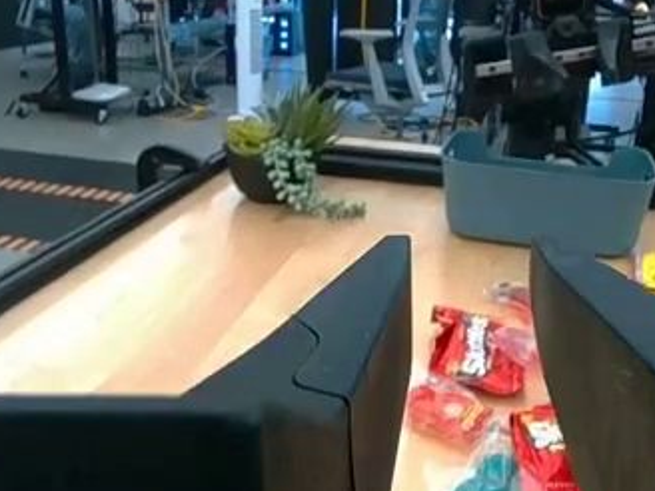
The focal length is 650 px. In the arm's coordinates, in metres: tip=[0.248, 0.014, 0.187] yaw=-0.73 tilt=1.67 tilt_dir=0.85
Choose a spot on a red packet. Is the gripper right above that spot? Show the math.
Red packet: at (470, 362)
Going straight down, the gripper lands: below the picture
Error right in the picture: about 0.024 m
Error up in the picture: about 0.264 m
Picture right, in the arm's axes = (cos(yaw), sin(yaw)) = (cos(-0.73), sin(-0.73)) = (0.745, -0.667)
Picture up, in the arm's axes = (-sin(yaw), cos(yaw)) = (0.667, 0.745)
Move = error right * picture right + error up * picture up = 0.024 * (0.745, -0.667) + 0.264 * (0.667, 0.745) = (0.194, 0.181) m
New position = tip + move = (0.248, 0.014) + (0.194, 0.181) = (0.442, 0.195) m
Length of the move = sqrt(0.194^2 + 0.181^2) = 0.265 m
Lined up (within 0.02 m)? 0.265 >= 0.02, so no
